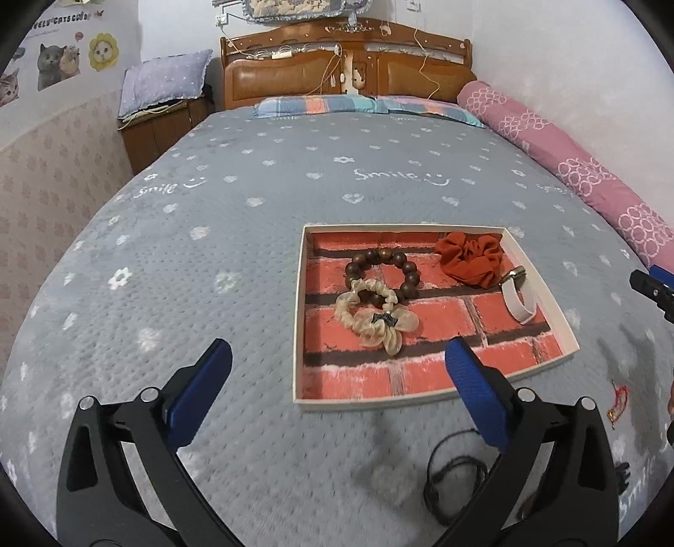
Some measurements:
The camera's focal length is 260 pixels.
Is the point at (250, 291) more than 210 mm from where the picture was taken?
Yes.
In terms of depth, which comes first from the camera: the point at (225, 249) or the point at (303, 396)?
That's the point at (303, 396).
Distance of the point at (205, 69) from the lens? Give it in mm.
1156 mm or so.
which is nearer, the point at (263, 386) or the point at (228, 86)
The point at (263, 386), it seems.
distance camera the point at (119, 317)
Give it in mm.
Roughly 262 mm from the viewpoint.
